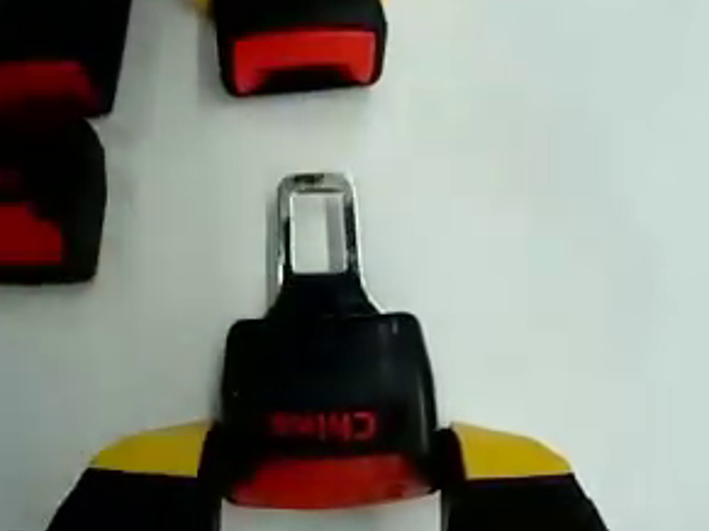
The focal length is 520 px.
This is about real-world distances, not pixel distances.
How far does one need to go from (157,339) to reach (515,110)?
0.142 meters

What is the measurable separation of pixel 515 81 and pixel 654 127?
66mm

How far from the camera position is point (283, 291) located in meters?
0.129

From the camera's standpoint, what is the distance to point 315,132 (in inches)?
6.42

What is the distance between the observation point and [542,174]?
16.9 cm

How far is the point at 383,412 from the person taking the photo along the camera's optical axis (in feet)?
0.364

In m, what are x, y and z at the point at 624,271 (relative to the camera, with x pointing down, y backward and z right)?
(0.005, -0.164, 0.094)

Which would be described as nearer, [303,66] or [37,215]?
[37,215]

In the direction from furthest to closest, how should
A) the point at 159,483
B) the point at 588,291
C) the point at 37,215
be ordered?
the point at 588,291 > the point at 37,215 > the point at 159,483

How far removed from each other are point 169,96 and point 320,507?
0.444ft

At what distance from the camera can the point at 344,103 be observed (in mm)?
167

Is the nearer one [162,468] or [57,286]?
[162,468]

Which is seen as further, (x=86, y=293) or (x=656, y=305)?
(x=656, y=305)

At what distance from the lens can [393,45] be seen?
176 millimetres

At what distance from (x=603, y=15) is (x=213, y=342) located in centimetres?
21.1

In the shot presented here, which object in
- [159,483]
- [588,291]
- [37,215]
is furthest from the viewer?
[588,291]

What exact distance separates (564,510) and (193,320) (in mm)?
108

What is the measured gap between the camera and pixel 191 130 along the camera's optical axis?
0.158m

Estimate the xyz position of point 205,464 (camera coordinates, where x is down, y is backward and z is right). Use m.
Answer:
(0.038, -0.089, -0.027)

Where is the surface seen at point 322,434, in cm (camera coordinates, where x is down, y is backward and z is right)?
(3.7, -10.8, -0.6)

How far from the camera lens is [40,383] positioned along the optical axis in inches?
5.16

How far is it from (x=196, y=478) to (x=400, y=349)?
54 mm

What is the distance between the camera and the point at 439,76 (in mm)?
175
